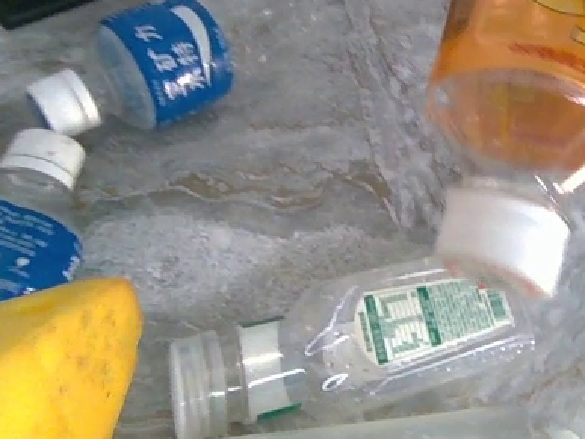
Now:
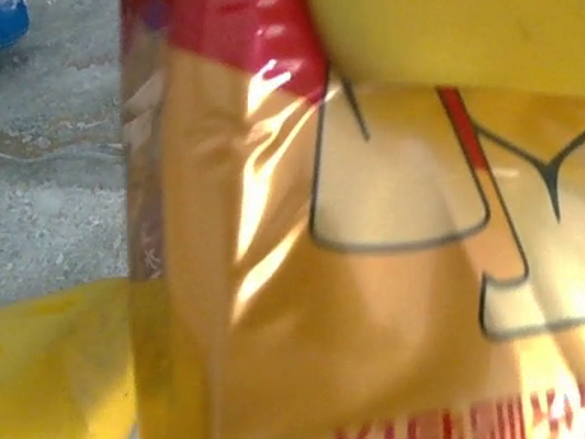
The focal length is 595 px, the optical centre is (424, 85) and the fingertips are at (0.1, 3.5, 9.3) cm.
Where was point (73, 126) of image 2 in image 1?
[246, 176]
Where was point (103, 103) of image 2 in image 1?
[270, 161]
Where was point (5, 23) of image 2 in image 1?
[217, 85]
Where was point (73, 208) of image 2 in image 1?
[238, 246]
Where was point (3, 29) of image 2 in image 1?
[214, 90]
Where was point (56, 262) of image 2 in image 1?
[221, 290]
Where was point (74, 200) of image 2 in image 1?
[240, 240]
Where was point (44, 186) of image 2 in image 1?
[219, 224]
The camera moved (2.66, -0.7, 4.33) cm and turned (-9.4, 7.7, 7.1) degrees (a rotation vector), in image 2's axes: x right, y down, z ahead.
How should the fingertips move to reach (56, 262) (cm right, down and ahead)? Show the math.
Match in image 1: (221, 290)
Lens distortion: small
With the camera's turn undone = (221, 290) rotated by (9.4, -7.7, -7.1) degrees = (161, 222)
Shift in x = 161 - 56 = 105 px
Pixels from centre = 161 - 424 = -263 px
Depth = (focal length * move right - pixels from centre * move ahead) / shift = (595 * 2.66 - (-263) * 4.33) / 105 = (1582.7 - (-1138.79)) / 105 = 2721.49 / 105 = 25.9 cm
Right of the camera ≈ -16.2 cm
Down from the camera ≈ 7.8 cm
From the fingertips = (right, down, depth) - fingertips = (-16.2, 7.8, 25.9) - (0.1, 3.5, 9.3) = (-16.3, 4.3, 16.6) cm
Would the fingertips close on that exact spot? no
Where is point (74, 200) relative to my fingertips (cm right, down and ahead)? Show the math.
Match in image 1: (240, 240)
Lens distortion: small
With the camera's turn undone = (240, 240) rotated by (9.4, -7.7, -7.1) degrees = (171, 171)
Shift in x = 171 - 74 = 97 px
Pixels from centre = 171 - 424 = -253 px
Depth = (focal length * move right - pixels from centre * move ahead) / shift = (595 * 2.66 - (-253) * 4.33) / 97 = (1582.7 - (-1095.49)) / 97 = 2678.19 / 97 = 27.6 cm
Right of the camera ≈ -16.4 cm
Down from the camera ≈ 5.4 cm
From the fingertips = (right, down, depth) - fingertips = (-16.4, 5.4, 27.6) - (0.1, 3.5, 9.3) = (-16.5, 1.9, 18.3) cm
Would the fingertips close on that exact spot? no
